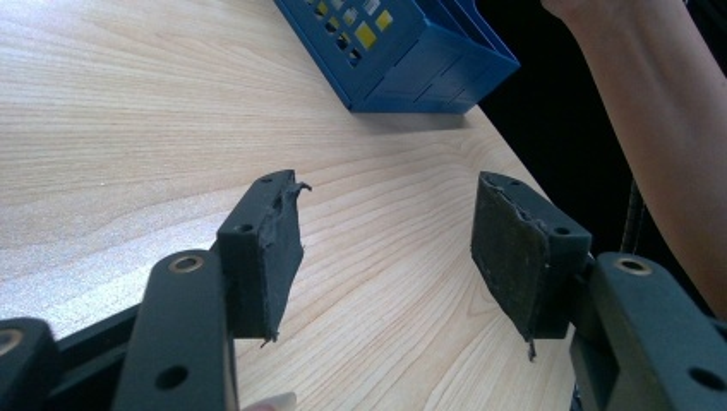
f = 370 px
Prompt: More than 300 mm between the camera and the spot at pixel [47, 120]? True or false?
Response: false

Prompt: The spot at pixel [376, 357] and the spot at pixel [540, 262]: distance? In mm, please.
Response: Approximately 125 mm.

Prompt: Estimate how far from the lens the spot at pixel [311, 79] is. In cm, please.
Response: Roughly 29.2 cm from the viewpoint.

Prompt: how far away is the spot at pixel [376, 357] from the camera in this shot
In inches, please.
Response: Somewhere near 7.2 in.

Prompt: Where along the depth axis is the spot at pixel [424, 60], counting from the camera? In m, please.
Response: The spot at pixel [424, 60] sits about 0.293 m away.

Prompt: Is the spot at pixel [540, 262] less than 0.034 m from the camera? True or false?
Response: false

